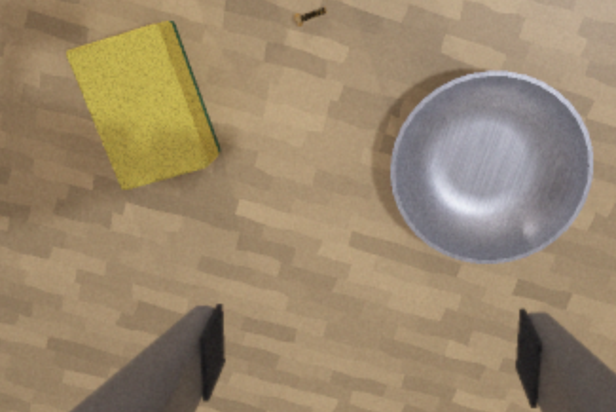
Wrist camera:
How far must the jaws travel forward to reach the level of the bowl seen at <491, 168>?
Roughly 30.5 cm.

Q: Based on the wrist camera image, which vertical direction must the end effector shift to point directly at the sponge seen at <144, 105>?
Up.

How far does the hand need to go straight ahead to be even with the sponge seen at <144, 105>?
Roughly 27.4 cm.

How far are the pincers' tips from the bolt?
Roughly 31.1 cm.

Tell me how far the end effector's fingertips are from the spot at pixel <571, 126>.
Roughly 31.2 cm.

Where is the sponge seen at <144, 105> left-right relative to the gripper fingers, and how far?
15.0 cm left.

